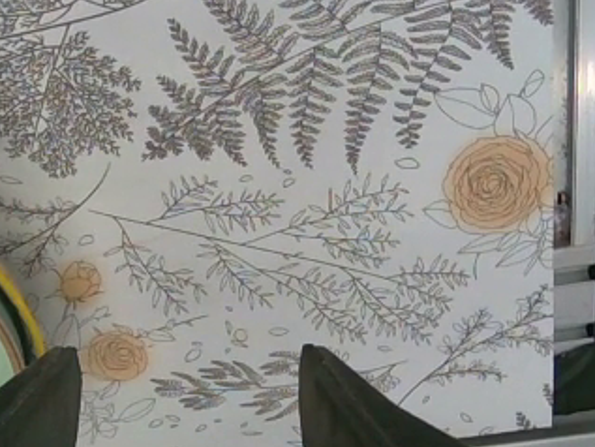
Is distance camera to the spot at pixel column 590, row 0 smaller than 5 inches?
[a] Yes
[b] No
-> [b] No
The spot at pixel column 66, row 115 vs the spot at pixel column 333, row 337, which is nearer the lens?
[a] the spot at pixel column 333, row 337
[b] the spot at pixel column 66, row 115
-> [b] the spot at pixel column 66, row 115
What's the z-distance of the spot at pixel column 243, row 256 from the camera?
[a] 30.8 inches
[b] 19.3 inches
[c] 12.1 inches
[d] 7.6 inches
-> [c] 12.1 inches
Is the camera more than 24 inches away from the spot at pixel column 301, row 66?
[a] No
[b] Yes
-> [a] No
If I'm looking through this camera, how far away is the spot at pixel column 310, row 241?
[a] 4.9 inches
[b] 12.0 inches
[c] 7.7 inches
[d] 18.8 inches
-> [b] 12.0 inches
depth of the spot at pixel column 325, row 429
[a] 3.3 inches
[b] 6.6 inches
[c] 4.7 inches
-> [c] 4.7 inches
